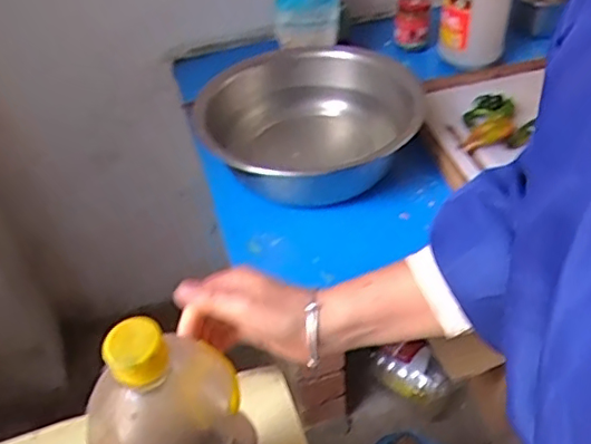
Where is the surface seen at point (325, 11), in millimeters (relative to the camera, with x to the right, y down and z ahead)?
(52, -368, 1107)

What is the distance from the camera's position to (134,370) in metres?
0.411

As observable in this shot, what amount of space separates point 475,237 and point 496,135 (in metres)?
0.462

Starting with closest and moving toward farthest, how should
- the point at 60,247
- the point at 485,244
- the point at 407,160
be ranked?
the point at 485,244 → the point at 407,160 → the point at 60,247

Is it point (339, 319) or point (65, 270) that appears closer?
point (339, 319)

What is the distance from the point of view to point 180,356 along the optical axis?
47.0 centimetres

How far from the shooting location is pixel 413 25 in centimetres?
121.7

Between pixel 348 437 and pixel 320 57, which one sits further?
pixel 348 437

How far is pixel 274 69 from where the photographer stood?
1.042m

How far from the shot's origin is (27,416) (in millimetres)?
1536

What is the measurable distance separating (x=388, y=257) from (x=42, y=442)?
49.1 cm

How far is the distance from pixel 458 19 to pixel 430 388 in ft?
2.546

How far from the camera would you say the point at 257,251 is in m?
0.885

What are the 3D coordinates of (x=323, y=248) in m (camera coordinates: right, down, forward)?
(0.040, 0.036, 0.880)

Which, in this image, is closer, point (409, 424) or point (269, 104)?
point (269, 104)

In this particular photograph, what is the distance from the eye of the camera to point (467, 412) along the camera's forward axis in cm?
144.4

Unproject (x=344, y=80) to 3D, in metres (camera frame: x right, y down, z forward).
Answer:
(0.079, -0.228, 1.024)

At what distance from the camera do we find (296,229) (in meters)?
0.892

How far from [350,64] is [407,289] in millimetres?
607

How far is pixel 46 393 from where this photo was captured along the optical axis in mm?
1516

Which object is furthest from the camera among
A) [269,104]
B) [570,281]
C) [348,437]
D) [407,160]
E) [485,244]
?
[348,437]

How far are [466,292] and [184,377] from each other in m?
0.219

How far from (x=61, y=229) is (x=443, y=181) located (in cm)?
97.6
